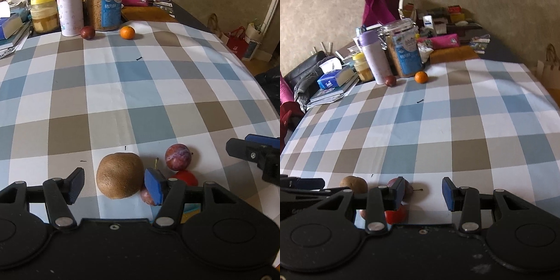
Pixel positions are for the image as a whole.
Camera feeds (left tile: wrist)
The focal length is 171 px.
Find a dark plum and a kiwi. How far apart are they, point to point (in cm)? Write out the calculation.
Dark plum: pixel (87, 32), depth ≈ 37.1 cm
Kiwi: pixel (119, 174), depth ≈ 17.5 cm
Gap across the image ≈ 29.9 cm
Depth gap = 37.1 - 17.5 = 19.6 cm
Straight-line distance = √(gap across the image² + depth gap²) = √(29.9² + 19.6²) = 35.8 cm
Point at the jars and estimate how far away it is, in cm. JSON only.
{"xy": [107, 7], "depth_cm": 35.2}
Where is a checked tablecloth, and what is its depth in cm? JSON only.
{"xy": [114, 100], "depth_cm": 28.6}
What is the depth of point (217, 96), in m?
0.30
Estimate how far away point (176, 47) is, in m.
0.39
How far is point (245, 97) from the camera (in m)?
0.31
